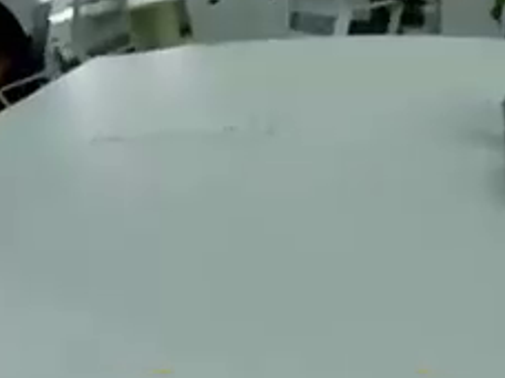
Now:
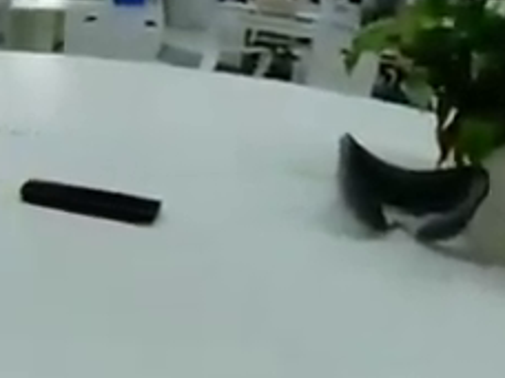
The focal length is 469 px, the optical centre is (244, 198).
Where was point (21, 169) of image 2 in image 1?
[178, 177]
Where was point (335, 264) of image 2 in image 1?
out of view
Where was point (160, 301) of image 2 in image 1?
[347, 307]
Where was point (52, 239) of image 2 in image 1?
[225, 252]
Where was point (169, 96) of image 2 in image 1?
[312, 70]
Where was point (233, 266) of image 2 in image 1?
[415, 256]
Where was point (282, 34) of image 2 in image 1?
out of view
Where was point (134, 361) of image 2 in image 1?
[328, 377]
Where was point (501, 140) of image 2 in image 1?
out of view
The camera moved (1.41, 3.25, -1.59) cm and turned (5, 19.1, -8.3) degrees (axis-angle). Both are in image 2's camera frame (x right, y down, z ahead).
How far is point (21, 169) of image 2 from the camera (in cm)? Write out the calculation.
In image 1: (178, 177)
Lens distortion: too large to triangulate
Estimated depth ≈ 51.4 cm
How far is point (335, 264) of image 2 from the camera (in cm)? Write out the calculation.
In image 1: out of view, so can't triangulate
Estimated depth ≈ 42.3 cm
